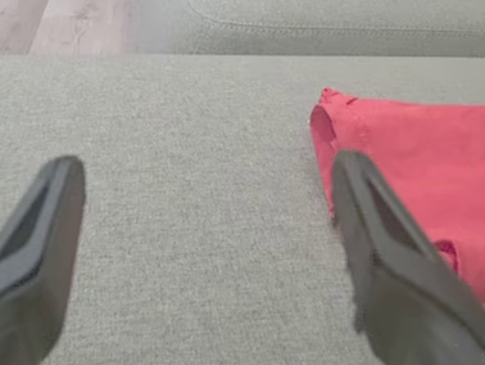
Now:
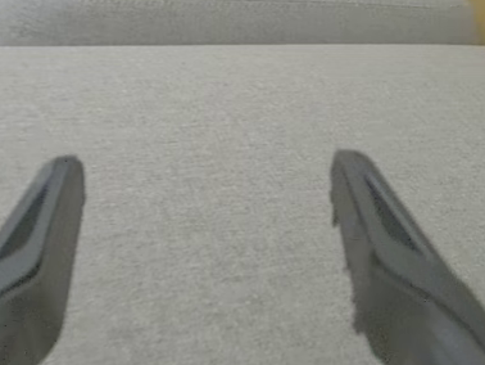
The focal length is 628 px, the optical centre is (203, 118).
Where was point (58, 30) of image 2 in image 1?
[227, 53]
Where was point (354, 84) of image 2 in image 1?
[476, 77]
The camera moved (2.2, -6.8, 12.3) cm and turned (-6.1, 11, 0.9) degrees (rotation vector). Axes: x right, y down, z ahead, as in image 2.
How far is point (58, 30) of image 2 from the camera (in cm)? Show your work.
Same point in image 1: (227, 53)
Lens distortion: small
Without the rotation = (227, 53) rotated by (6.1, -11, -0.9) degrees = (103, -16)
Shift in y = -16 - 30 = -46 px
Pixels from centre = -16 - 118 = -134 px
Depth = (focal length * move down - pixels from centre * move ahead) / shift = (628 * (-6.8) - (-134) * 12.3) / (-46) = (-4270.4 - (-1648.2)) / (-46) = -2622.2 / (-46) = 57.0 cm
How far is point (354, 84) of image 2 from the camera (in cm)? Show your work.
Same point in image 1: (476, 77)
Lens distortion: small
Without the rotation = (476, 77) rotated by (6.1, -11, -0.9) degrees = (343, 10)
Shift in y = 10 - 84 = -74 px
Pixels from centre = 10 - 118 = -108 px
Depth = (focal length * move down - pixels from centre * move ahead) / shift = (628 * (-6.8) - (-108) * 12.3) / (-74) = (-4270.4 - (-1328.4)) / (-74) = -2942 / (-74) = 39.8 cm
